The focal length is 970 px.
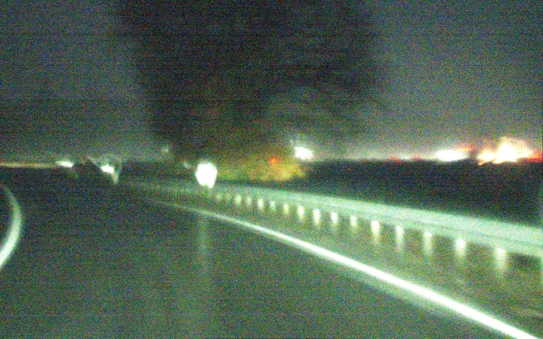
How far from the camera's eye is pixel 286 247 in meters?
16.2

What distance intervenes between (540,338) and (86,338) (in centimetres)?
378

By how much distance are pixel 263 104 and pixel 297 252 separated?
23012 millimetres

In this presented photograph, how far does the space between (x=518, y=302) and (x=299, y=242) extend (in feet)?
26.8

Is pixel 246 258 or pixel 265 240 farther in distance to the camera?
pixel 265 240

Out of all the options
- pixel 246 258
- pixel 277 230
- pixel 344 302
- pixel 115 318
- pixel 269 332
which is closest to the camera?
pixel 269 332

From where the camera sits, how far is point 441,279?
11.7 meters

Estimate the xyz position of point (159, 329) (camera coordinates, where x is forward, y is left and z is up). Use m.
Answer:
(8.64, 0.98, -1.45)

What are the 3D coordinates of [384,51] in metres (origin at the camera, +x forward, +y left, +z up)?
(35.35, -4.19, 4.17)

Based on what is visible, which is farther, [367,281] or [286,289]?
[367,281]

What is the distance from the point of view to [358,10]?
35.0 meters

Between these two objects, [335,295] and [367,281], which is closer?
[335,295]

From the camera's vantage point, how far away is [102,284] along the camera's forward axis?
11.4 metres

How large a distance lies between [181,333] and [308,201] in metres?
13.1

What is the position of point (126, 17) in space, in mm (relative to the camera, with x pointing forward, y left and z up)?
(41213, 6102, 6268)

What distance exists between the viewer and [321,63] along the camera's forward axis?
3501 cm

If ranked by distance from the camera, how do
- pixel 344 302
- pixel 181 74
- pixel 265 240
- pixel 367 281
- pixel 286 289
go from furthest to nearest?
pixel 181 74 → pixel 265 240 → pixel 367 281 → pixel 286 289 → pixel 344 302

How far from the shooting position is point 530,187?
10.1m

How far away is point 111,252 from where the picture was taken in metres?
15.4

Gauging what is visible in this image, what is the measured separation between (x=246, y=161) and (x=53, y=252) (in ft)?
63.0

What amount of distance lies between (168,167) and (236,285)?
131 feet

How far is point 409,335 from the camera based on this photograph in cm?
824

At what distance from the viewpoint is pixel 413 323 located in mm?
8825
